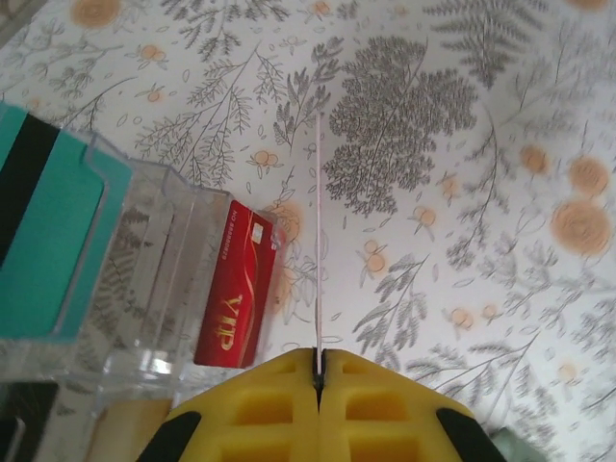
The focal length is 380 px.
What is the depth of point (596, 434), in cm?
21.1
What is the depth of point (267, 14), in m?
0.304
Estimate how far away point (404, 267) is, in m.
0.241
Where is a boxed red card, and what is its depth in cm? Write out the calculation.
Pixel: (232, 290)
Opposite edges: (222, 367), (257, 215)
Size in the image = sqrt((257 - 222)**2 + (367 - 215)**2) = 156 px
Real size ~ 8.4 cm
Distance = focal length * real size / size in the image = 380 * 8.4 / 156 = 20.5 cm
